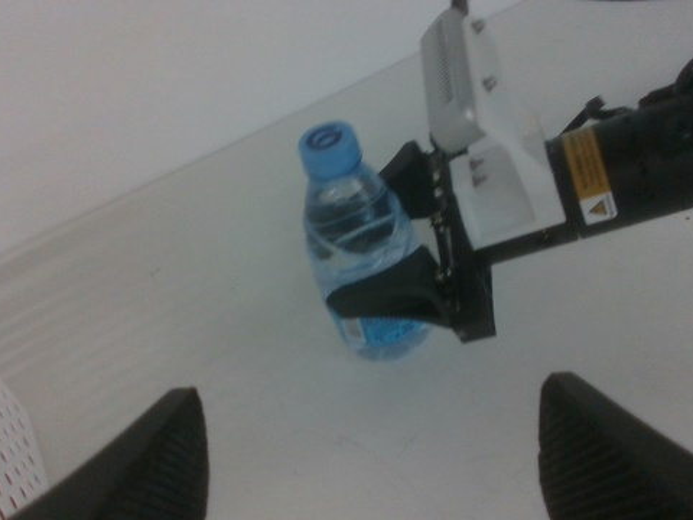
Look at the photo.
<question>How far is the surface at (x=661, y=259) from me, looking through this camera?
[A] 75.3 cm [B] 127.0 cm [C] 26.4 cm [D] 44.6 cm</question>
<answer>D</answer>
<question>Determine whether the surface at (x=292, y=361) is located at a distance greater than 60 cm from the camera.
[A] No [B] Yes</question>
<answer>A</answer>
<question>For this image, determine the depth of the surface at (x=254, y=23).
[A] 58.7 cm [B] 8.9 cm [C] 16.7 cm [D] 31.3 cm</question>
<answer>A</answer>
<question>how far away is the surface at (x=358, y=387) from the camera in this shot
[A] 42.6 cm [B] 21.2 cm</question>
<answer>A</answer>
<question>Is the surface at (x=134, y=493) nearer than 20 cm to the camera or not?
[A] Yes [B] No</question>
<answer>A</answer>
